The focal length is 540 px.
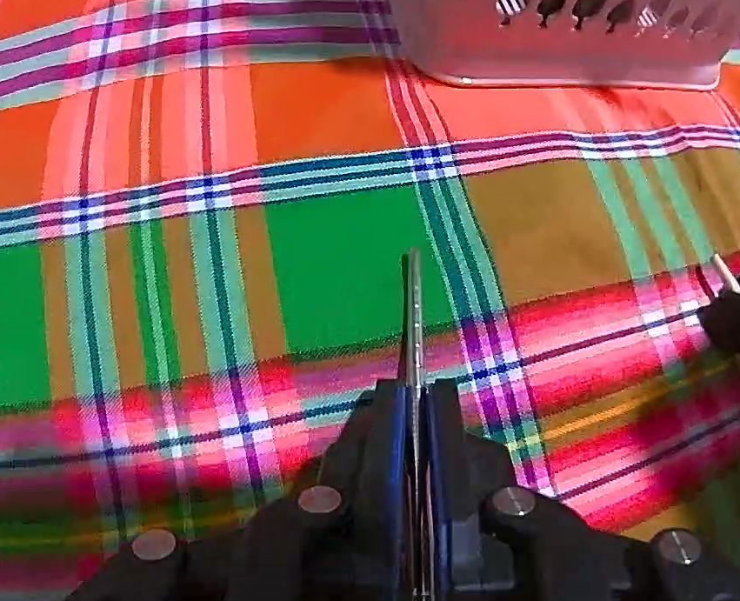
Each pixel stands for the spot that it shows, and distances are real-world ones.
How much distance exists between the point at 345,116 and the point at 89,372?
0.335ft

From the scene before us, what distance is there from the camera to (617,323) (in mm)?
140

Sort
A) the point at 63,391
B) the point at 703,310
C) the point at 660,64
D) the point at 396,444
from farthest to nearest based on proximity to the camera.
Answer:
the point at 660,64
the point at 703,310
the point at 63,391
the point at 396,444

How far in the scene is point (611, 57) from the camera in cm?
16.7

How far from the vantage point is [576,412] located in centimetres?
13.0

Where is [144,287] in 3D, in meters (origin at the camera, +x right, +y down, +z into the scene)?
(-0.058, -0.002, 0.129)

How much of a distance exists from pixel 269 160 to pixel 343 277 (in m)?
0.040

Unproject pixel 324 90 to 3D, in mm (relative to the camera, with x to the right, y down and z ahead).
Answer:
(-15, -64, 156)

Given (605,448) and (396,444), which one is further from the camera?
(605,448)

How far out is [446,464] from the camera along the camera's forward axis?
0.091 meters

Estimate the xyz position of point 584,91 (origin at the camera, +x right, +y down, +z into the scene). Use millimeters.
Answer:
(77, -75, 172)

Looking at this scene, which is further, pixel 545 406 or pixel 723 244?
pixel 723 244

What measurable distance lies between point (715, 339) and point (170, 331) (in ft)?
0.513

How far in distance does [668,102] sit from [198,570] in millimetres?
213

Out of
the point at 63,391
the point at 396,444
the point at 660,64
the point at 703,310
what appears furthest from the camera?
the point at 660,64

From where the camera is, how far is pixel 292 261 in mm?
137

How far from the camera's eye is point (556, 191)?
0.153m

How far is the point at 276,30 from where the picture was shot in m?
0.163

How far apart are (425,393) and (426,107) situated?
9.1 centimetres

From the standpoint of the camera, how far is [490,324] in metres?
0.136

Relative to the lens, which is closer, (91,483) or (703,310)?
(91,483)

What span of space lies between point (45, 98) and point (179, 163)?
5.9 cm

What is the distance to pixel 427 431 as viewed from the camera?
10.4 cm
